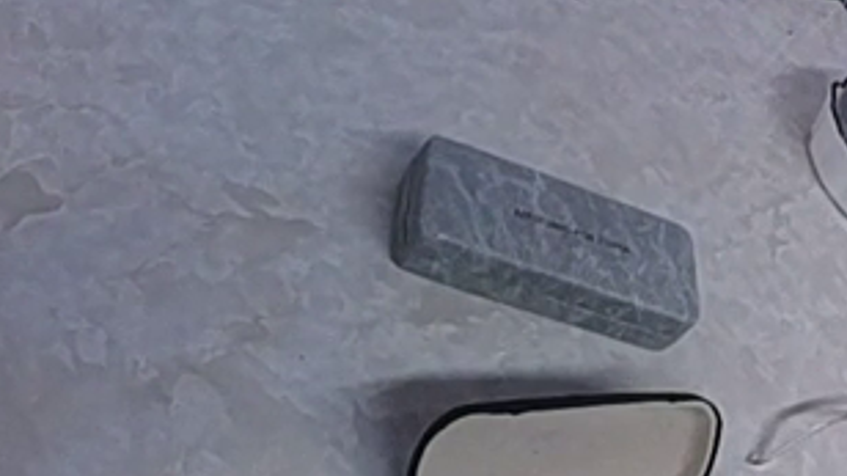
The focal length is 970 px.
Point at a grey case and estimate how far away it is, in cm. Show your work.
Position in the image: (488, 226)
Edges: (400, 196), (697, 295)
Size in the image = sqrt((697 - 400)^2 + (295 - 196)^2) = 313 px
Real size: about 16.5 cm
Distance from the camera = focal length * real size / size in the image = 970 * 16.5 / 313 = 51.1 cm
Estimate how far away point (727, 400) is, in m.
0.518
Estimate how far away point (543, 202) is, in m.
0.492
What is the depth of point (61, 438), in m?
0.346
